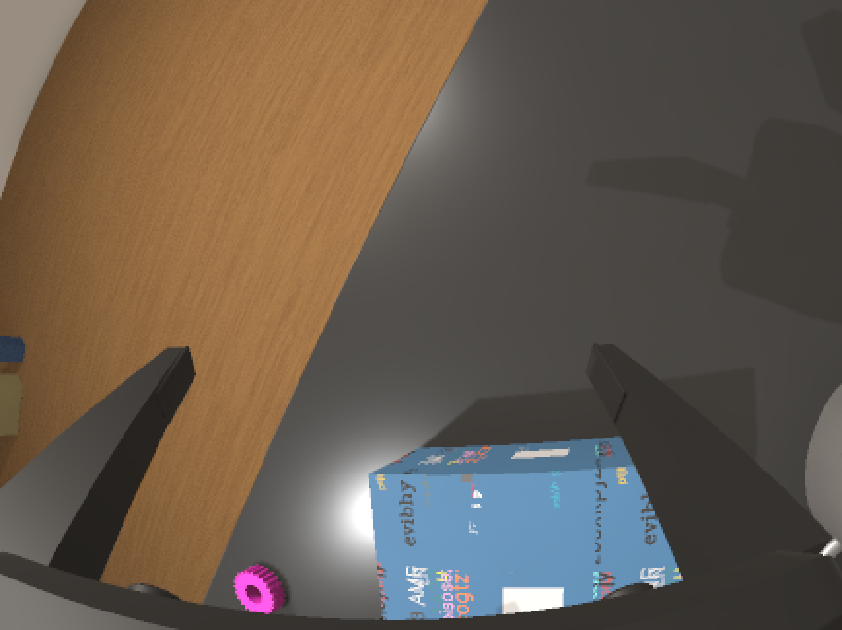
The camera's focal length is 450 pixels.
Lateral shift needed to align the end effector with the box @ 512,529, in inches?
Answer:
Maybe 1.7 inches to the right.
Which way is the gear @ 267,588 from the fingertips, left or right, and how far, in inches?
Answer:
Something like 2.8 inches to the left.
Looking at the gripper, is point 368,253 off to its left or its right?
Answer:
Pretty sure it's left.
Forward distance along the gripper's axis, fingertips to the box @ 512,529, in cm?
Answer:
About 1.2 centimeters.
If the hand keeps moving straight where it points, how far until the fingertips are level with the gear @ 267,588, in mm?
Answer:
50 millimeters.
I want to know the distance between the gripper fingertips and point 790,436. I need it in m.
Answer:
Approximately 0.188 meters.
